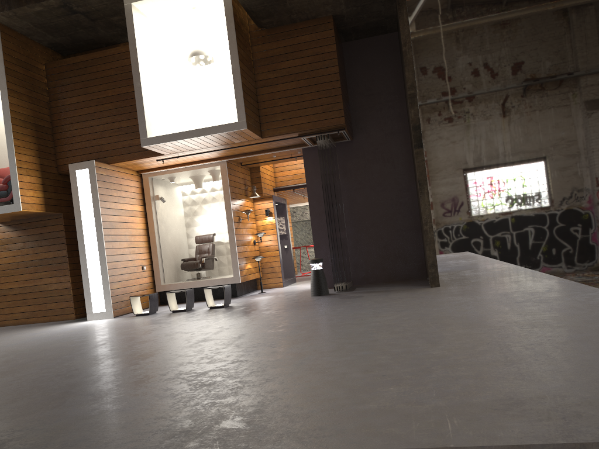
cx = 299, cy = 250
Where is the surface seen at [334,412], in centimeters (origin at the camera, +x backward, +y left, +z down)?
(-281, -19, 88)

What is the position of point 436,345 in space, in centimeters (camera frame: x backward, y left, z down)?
(-419, -111, 77)

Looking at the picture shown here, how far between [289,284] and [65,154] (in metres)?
6.10

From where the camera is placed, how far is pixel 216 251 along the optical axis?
13175mm

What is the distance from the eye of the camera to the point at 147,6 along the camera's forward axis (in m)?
9.45

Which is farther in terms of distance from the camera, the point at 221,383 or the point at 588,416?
the point at 221,383

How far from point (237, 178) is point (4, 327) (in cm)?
592

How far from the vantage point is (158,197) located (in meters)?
11.8

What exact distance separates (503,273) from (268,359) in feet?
21.4

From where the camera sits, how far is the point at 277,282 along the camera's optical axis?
12901 millimetres

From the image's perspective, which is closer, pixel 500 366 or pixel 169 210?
pixel 500 366

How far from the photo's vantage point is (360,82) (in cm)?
1077

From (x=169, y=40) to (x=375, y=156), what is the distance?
4.90m

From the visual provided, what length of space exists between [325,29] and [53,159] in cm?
606

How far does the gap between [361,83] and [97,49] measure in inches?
226

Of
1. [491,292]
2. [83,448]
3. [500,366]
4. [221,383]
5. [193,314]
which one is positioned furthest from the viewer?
[193,314]

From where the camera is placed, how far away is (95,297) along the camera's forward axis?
33.1 ft

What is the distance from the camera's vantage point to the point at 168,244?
12.2 m

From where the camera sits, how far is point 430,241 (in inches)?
340

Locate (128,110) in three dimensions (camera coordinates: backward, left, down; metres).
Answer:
(-10.36, 3.42, -2.80)

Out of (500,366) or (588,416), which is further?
(500,366)

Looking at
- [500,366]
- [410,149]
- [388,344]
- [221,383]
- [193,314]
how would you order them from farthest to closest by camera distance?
[410,149]
[193,314]
[388,344]
[221,383]
[500,366]

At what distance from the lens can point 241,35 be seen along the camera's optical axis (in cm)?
928
